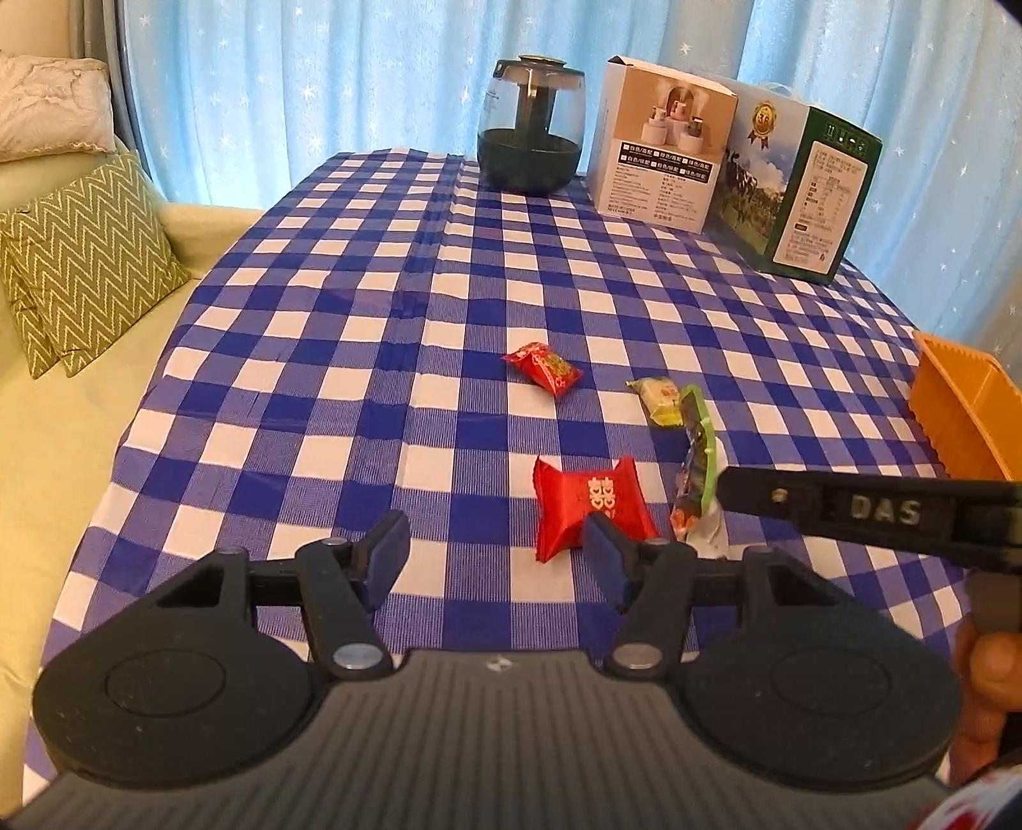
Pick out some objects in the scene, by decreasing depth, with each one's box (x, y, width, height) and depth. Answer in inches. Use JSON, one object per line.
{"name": "black transparent humidifier", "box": [477, 55, 109, 140], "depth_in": 19.8}
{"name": "brown white cardboard box", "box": [587, 56, 151, 176], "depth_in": 17.4}
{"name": "green cardboard box", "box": [708, 78, 174, 206], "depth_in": 15.7}
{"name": "red snack packet", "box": [503, 342, 79, 55], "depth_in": 11.1}
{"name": "yellow wrapped candy", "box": [627, 377, 56, 50], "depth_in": 11.1}
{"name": "red snack packet", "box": [533, 456, 125, 106], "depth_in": 7.9}

